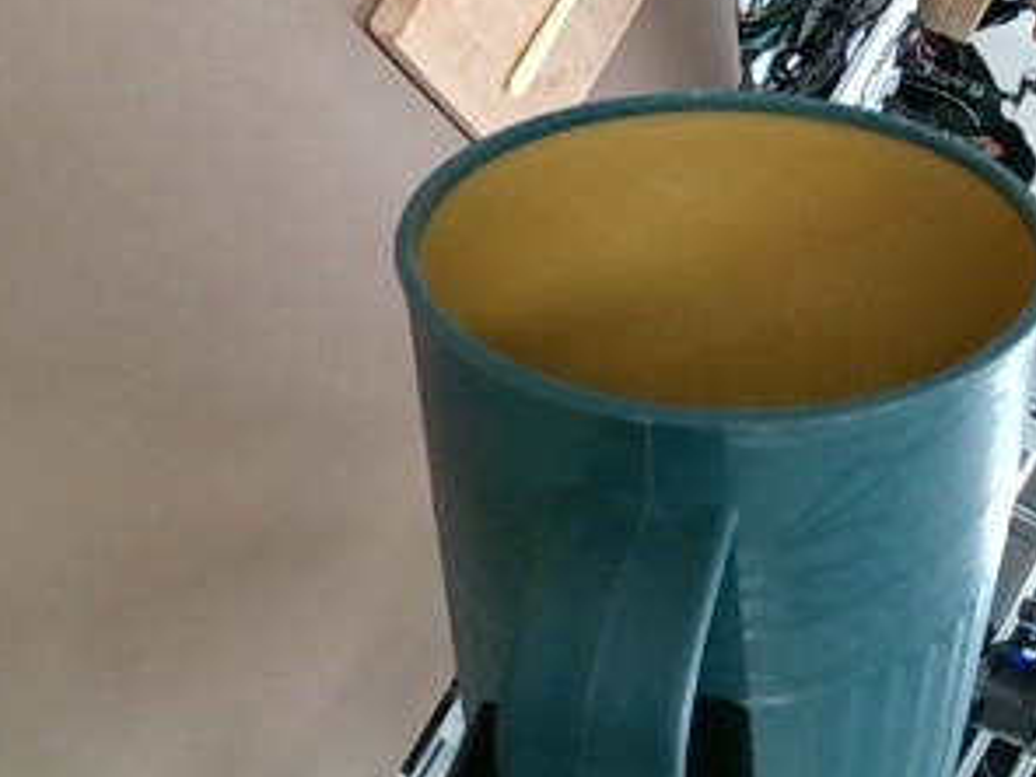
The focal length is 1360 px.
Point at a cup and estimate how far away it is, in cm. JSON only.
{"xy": [726, 330], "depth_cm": 21.2}
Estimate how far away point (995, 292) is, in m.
0.185
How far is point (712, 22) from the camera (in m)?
1.248
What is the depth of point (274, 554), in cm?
91.4
